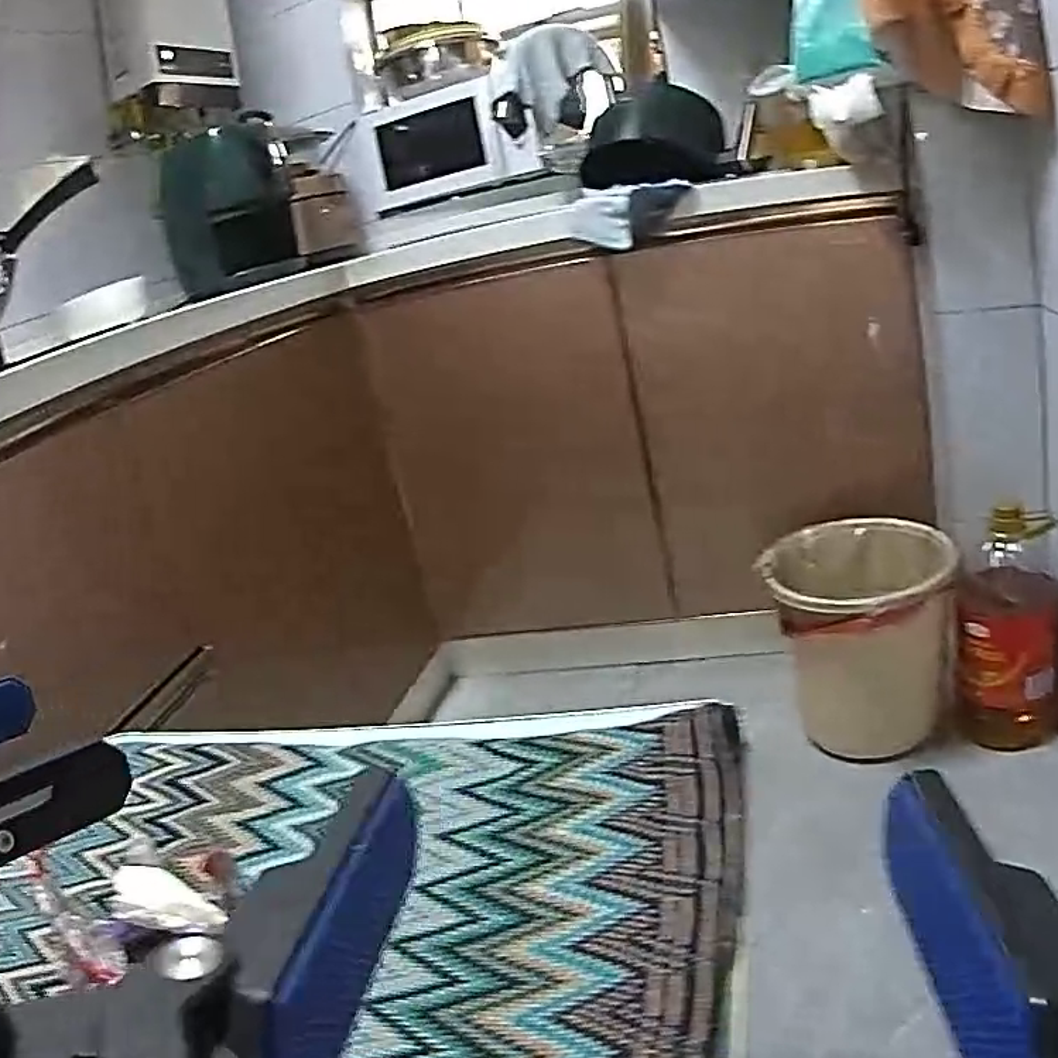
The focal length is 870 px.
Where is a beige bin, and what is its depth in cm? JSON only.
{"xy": [896, 564], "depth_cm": 125.9}
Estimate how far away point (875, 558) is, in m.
1.281
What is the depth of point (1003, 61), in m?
0.803
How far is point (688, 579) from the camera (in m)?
1.496
